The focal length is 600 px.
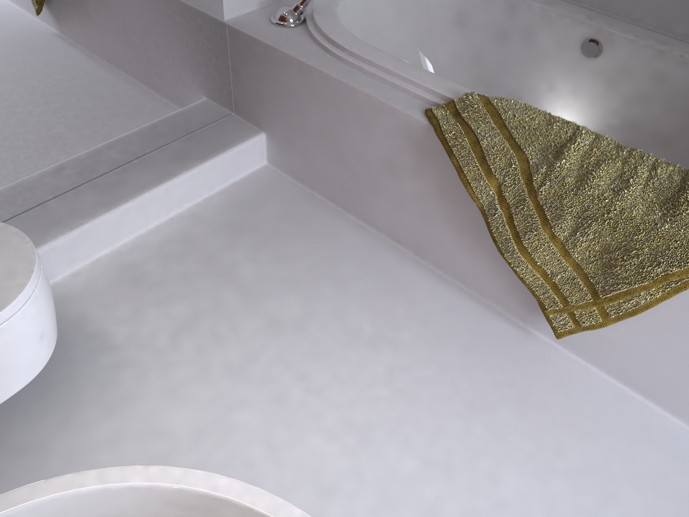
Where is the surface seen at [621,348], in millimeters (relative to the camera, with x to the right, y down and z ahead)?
(684, 222, 1473)

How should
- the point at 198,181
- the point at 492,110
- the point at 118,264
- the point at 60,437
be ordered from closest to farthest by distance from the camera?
1. the point at 60,437
2. the point at 492,110
3. the point at 118,264
4. the point at 198,181

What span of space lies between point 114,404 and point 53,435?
14 cm

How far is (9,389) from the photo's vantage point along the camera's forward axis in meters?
1.14

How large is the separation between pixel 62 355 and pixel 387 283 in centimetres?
89

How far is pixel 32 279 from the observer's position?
111 centimetres

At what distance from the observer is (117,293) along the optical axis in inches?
65.4

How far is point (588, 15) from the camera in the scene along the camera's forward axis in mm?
1995

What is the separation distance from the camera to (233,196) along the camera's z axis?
1982 mm

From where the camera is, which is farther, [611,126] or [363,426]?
[611,126]

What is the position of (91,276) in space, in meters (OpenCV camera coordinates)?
(-0.72, 0.05, 1.70)

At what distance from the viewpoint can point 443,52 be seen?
2325 millimetres

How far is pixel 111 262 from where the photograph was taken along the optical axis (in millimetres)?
1742

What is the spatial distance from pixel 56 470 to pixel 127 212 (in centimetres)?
75

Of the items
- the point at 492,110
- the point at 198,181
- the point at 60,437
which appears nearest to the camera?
the point at 60,437

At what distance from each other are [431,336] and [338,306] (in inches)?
10.6

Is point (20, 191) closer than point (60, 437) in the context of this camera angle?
No

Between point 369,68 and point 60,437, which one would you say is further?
point 369,68

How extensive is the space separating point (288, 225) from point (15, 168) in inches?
30.5

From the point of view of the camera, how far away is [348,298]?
1692mm

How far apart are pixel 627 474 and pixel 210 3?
1.70 metres

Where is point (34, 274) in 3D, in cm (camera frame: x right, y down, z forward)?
(-58, 3, 112)

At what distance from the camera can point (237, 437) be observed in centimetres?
137
